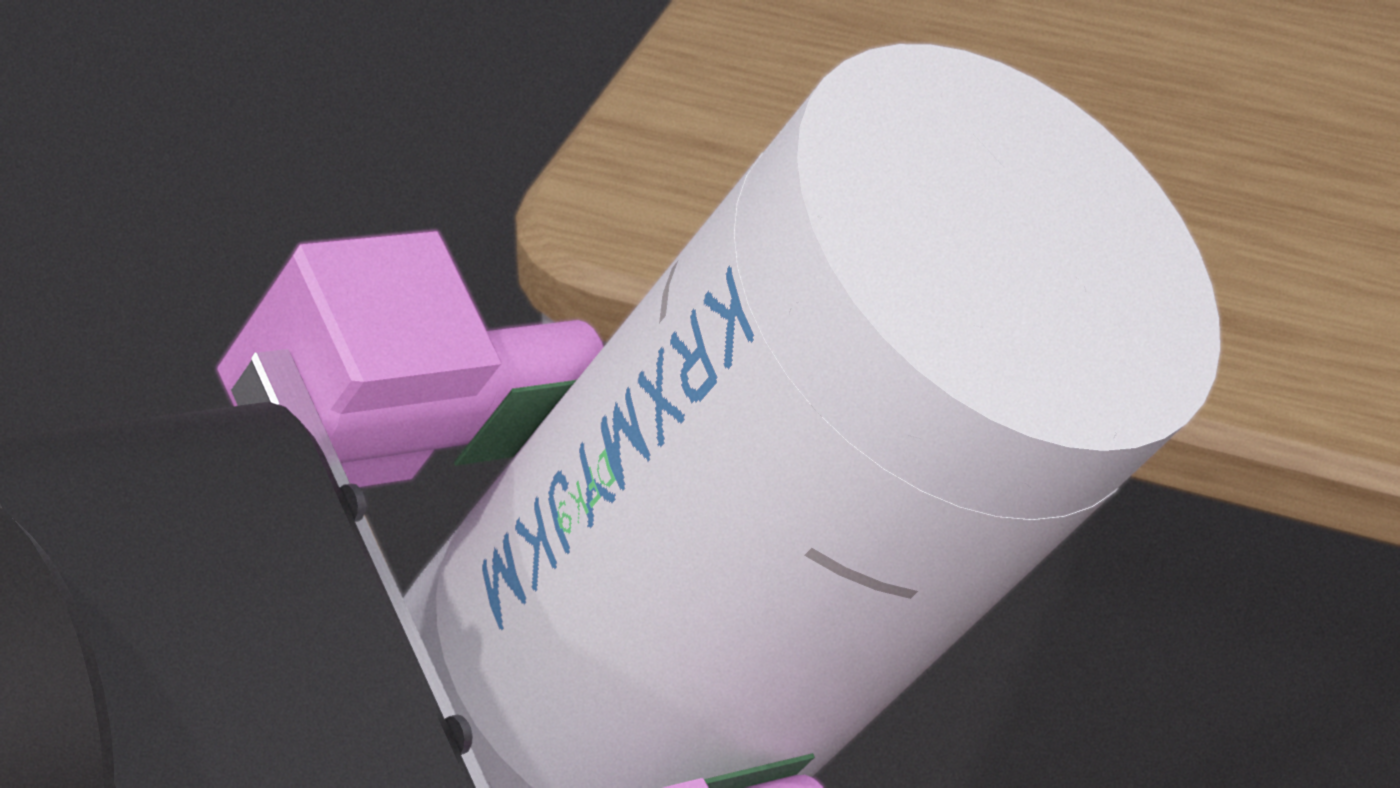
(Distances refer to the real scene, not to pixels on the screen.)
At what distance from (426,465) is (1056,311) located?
1289mm

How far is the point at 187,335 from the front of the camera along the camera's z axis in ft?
5.709

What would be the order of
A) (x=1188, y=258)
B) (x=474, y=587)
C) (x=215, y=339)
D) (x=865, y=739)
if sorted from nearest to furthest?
1. (x=1188, y=258)
2. (x=474, y=587)
3. (x=865, y=739)
4. (x=215, y=339)

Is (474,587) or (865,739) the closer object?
(474,587)

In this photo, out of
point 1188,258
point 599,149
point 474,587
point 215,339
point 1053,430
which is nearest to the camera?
point 1053,430

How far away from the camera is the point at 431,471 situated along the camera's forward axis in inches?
65.15

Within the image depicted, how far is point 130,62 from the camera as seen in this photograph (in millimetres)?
1946

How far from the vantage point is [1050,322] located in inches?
15.00

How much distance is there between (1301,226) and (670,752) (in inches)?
26.15

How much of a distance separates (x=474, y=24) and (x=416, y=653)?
5.242ft

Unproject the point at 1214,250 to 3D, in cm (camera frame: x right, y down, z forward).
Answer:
(16.4, -4.6, 103.5)

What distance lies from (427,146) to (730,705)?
58.65 inches

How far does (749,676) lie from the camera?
0.406 metres

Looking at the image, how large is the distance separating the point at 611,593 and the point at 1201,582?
1.217 m

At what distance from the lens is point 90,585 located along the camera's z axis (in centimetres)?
38.0

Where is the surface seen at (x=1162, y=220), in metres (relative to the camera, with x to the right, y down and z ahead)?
(0.058, -0.022, 0.403)

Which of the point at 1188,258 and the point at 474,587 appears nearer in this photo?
the point at 1188,258

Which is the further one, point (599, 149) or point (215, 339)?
point (215, 339)

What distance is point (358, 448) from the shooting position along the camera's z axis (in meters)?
0.431

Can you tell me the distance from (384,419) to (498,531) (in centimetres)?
2.1

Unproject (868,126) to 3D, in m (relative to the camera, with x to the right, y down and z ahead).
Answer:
(0.020, -0.032, 0.385)

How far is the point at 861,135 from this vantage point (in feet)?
1.258

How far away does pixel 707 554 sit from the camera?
0.395 metres
